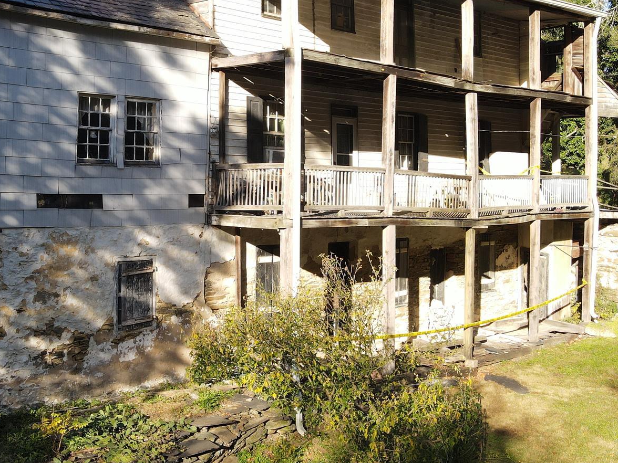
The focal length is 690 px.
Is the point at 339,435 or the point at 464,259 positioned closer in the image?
the point at 339,435

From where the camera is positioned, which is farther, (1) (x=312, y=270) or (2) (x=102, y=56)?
(1) (x=312, y=270)

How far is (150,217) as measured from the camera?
13.8 metres

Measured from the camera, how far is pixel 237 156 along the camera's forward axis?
50.7 ft

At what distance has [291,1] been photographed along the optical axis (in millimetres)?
13342

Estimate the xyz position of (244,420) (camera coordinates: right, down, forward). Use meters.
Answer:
(-1.11, 3.19, 11.77)

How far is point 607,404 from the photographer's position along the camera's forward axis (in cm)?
1414

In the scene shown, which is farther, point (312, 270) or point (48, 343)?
point (312, 270)

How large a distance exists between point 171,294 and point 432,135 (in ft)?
32.1

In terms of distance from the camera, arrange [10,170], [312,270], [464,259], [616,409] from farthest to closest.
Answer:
[464,259] > [312,270] > [616,409] > [10,170]

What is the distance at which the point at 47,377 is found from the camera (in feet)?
40.1

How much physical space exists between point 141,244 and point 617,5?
2393cm

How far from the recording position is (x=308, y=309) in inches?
422

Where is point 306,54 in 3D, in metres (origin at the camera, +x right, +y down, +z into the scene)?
(-0.06, -3.46, 13.45)

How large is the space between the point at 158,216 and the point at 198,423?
444 cm

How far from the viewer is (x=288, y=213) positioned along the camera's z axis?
1331 centimetres

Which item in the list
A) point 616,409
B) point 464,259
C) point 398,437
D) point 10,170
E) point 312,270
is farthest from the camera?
point 464,259

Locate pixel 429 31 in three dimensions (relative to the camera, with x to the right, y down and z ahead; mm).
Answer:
(3358, -5661, 19732)

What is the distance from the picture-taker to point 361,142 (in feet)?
59.4

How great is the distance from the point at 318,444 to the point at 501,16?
51.6 ft

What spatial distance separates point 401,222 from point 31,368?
8105 mm

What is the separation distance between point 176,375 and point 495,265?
1198cm

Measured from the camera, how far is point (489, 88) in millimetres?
17767
